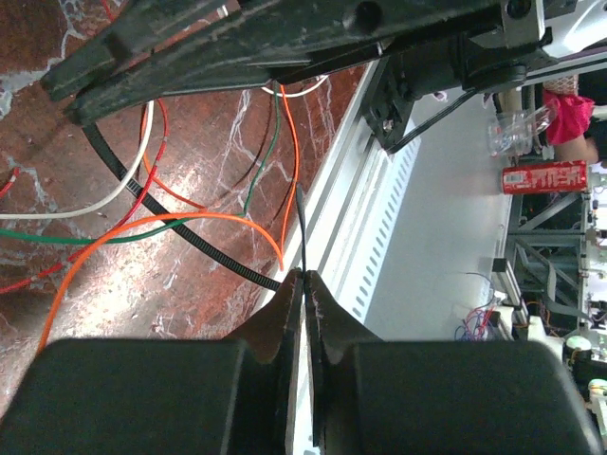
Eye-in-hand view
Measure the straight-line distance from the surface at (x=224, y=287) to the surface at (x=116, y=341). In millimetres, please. They're about 203 millimetres apart.
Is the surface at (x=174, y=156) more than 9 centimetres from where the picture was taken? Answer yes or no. Yes.
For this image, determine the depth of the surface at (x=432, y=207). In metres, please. Estimated at 0.48 metres.
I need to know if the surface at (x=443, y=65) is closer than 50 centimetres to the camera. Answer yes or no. Yes.
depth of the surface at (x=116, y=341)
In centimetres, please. Estimated at 3 centimetres.
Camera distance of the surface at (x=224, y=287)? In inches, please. Close to 9 inches.
